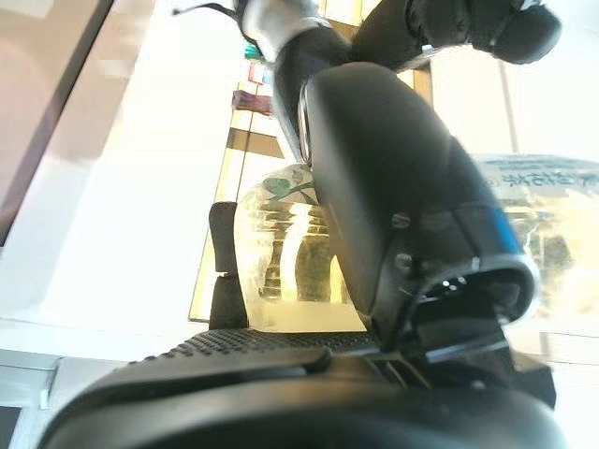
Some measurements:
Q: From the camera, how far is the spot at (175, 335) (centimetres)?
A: 20.5 centimetres from the camera.
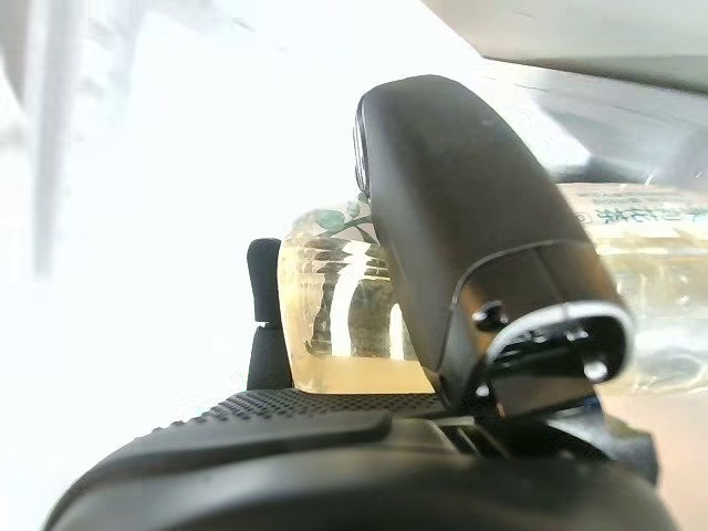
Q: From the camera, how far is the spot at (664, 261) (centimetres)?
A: 7.7 centimetres from the camera.
